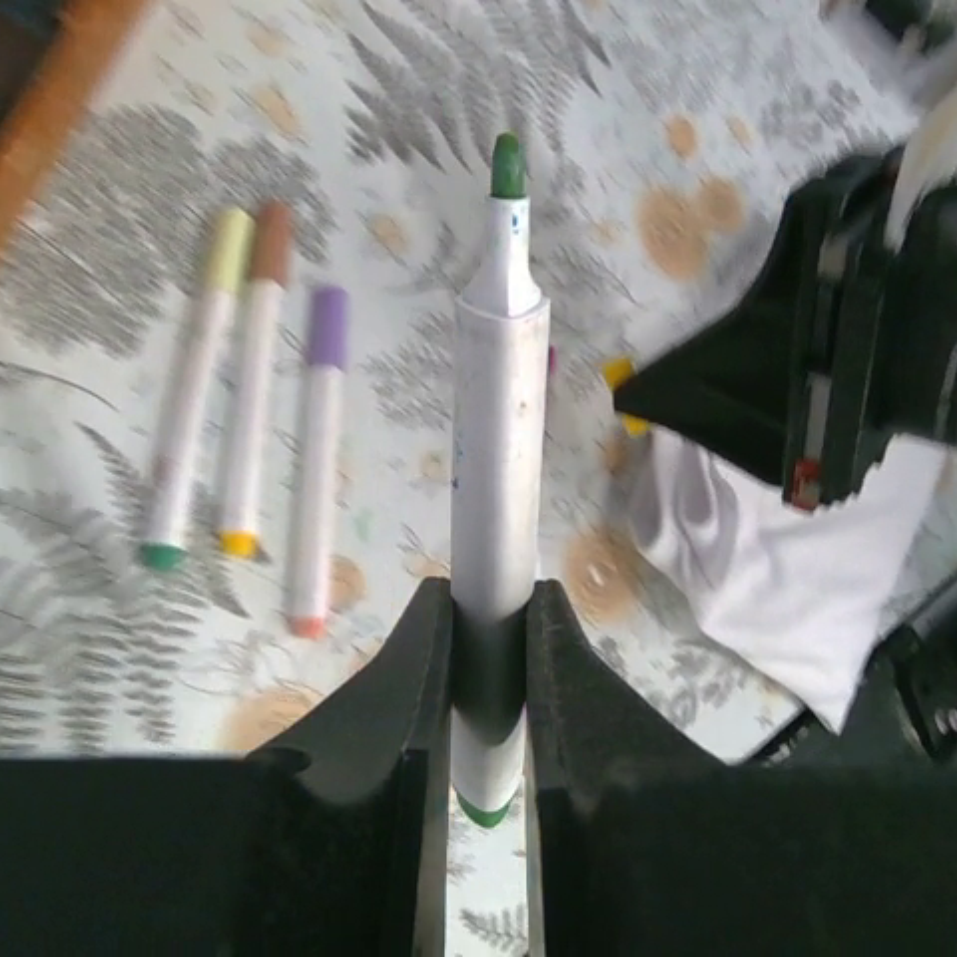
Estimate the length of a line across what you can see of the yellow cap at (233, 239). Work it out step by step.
Actual size: about 2.8 cm
Endpoints: (224, 289), (239, 210)
Size in the image = sqrt((239 - 224)^2 + (289 - 210)^2) = 80 px
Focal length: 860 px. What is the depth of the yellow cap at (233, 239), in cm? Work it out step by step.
Depth = focal length * actual size / size in the image = 860 * 2.8 / 80 = 30.1 cm
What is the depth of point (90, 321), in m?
0.267
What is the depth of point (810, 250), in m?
0.237
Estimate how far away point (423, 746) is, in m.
0.079
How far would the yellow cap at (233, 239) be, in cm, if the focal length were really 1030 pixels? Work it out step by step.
Depth = focal length * actual size / size in the image = 1030 * 2.8 / 80 = 36.0 cm
